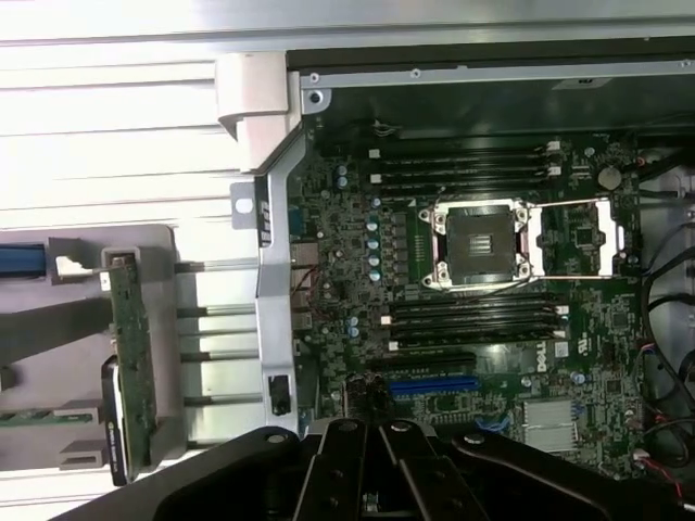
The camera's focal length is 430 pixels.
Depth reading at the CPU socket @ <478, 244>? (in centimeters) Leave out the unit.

36.0

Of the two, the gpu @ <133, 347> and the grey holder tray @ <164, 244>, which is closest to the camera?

gpu

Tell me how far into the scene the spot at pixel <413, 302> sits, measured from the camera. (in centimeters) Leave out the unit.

36.0

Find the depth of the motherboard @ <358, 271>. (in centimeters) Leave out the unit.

36.0

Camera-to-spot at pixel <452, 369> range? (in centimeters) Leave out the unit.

36.5

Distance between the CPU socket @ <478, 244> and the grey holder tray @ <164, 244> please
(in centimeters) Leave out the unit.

26.8

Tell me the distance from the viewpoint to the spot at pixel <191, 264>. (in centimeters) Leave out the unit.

37.5

